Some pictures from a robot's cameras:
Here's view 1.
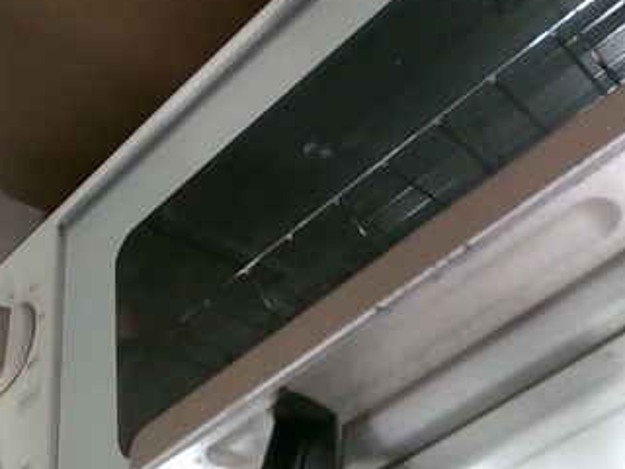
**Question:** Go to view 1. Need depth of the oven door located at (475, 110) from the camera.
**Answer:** 20.2 centimetres.

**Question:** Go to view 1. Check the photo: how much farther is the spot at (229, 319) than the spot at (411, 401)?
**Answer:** 8.0 centimetres.

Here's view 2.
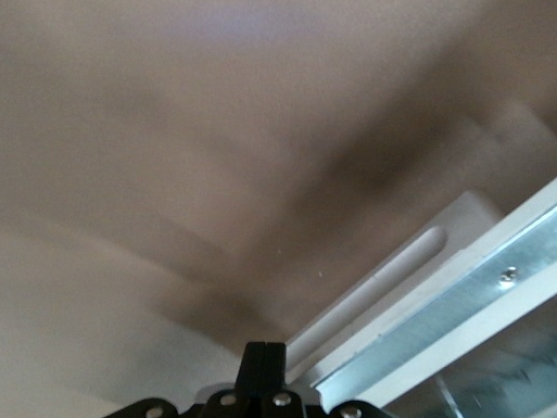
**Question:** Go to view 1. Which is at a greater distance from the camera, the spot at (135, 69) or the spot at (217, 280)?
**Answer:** The spot at (135, 69).

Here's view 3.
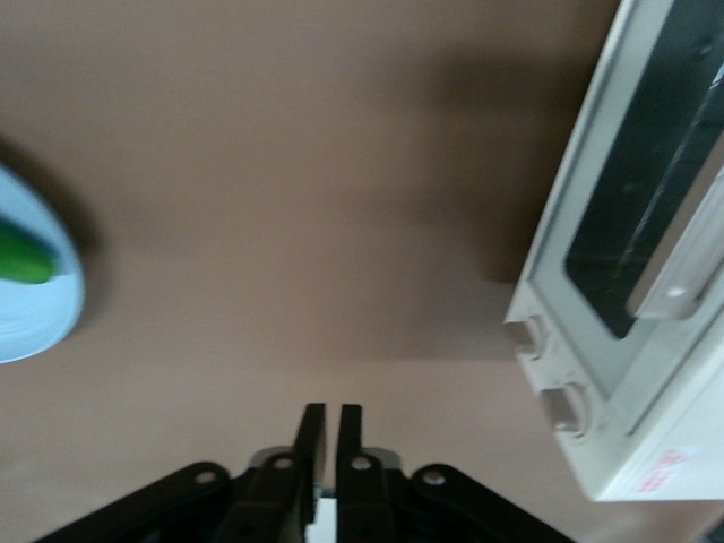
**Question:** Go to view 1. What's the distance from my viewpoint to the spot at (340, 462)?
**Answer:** 13.3 centimetres.

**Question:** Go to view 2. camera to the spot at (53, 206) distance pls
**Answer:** 17.4 centimetres.

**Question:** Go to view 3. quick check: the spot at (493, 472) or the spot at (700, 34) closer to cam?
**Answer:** The spot at (700, 34).

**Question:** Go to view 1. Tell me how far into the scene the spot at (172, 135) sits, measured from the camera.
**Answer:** 28.7 centimetres.

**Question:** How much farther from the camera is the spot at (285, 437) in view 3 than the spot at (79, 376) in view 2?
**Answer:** 30.9 centimetres.

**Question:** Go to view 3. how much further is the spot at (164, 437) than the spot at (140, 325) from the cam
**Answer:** 9.9 centimetres.

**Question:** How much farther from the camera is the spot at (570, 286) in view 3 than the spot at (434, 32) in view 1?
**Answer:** 10.8 centimetres.

